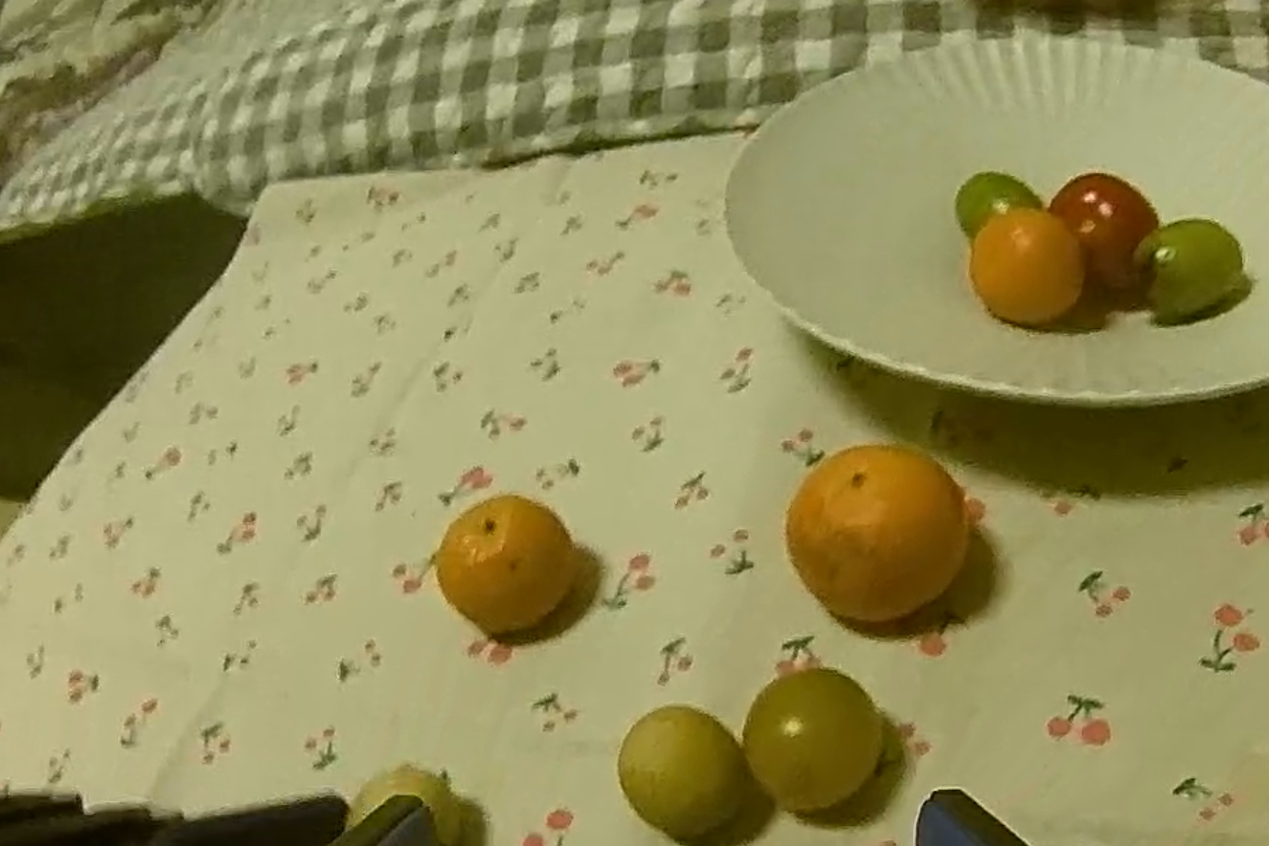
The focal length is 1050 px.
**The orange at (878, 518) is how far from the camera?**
8.8 inches

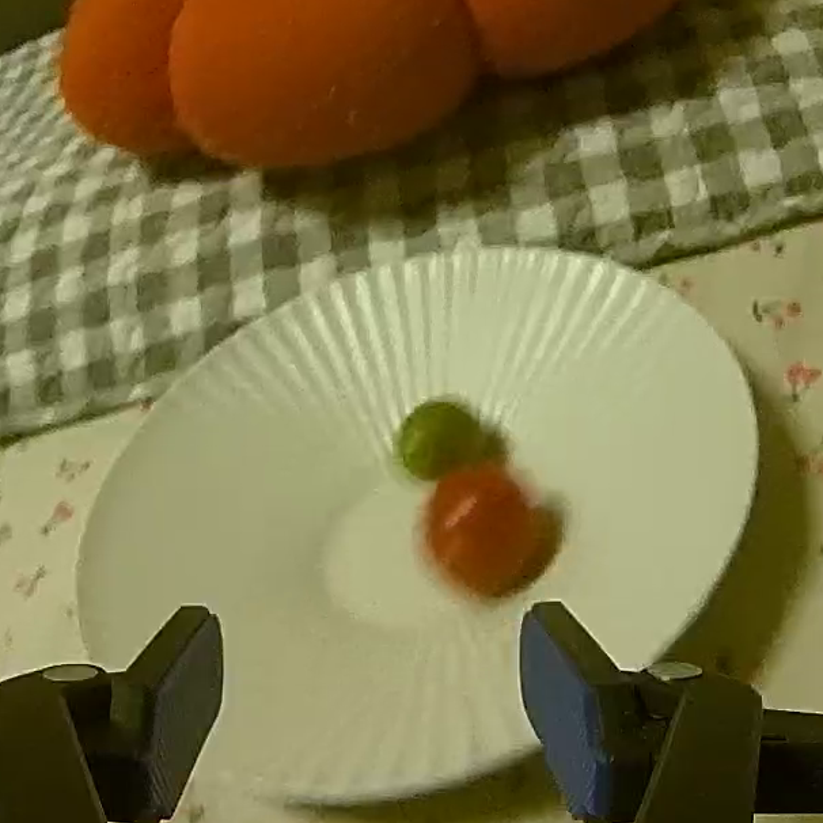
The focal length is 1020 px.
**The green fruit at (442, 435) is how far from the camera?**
12.6 inches

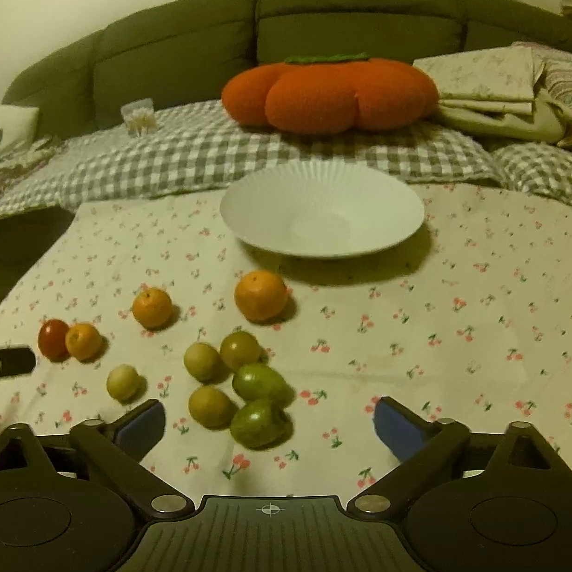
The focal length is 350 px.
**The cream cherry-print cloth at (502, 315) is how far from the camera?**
9.6 inches

